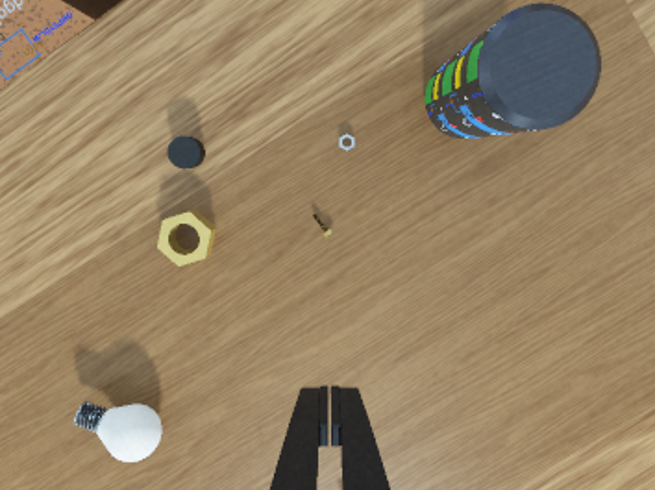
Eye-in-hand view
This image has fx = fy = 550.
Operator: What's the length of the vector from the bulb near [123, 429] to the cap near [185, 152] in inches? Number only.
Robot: 7
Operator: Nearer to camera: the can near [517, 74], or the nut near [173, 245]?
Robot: can
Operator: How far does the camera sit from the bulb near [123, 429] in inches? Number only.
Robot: 14
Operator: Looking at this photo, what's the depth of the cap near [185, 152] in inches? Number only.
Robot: 14
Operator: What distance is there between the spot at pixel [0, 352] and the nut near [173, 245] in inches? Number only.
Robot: 6
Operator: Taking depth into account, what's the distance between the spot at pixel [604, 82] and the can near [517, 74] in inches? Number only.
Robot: 7
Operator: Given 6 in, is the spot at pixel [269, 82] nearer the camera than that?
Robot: no
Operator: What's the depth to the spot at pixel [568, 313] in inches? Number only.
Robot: 15
